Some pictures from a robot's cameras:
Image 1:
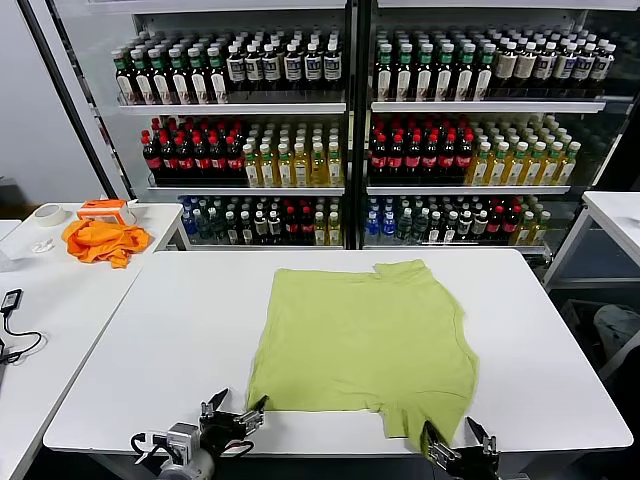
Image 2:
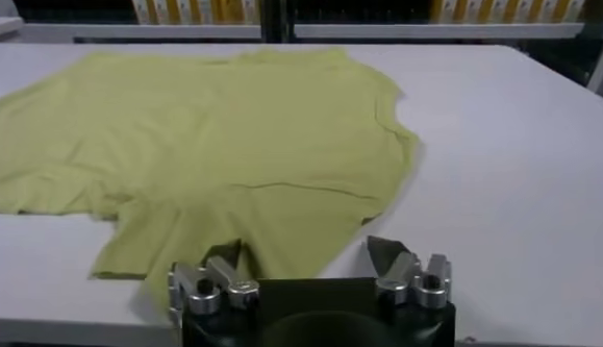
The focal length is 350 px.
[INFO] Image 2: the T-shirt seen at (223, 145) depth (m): 0.351
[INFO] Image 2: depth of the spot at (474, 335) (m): 0.192
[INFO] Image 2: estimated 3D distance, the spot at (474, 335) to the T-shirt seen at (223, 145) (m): 0.265
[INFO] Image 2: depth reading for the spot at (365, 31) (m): 1.087
